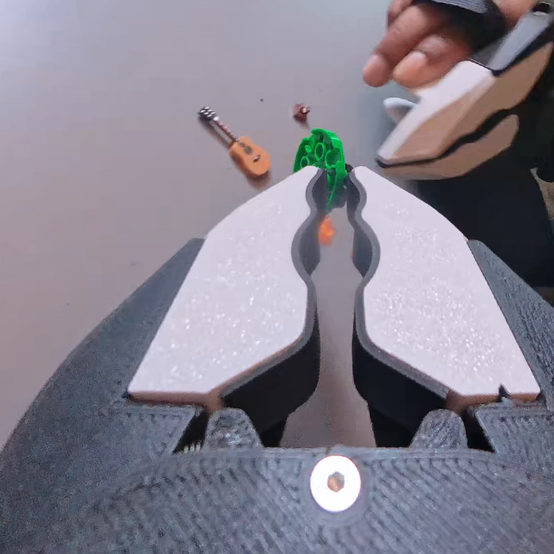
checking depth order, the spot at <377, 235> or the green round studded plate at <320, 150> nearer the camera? Going with the spot at <377, 235>.
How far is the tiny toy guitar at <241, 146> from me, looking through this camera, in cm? About 18.5 centimetres from the camera.
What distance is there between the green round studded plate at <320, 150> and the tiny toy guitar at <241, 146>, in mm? Estimated: 58 millimetres.
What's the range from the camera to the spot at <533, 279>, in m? Its depth is about 0.311 metres.
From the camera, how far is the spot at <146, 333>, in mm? Looks like 80 millimetres.
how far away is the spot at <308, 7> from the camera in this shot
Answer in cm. About 25.6 centimetres.
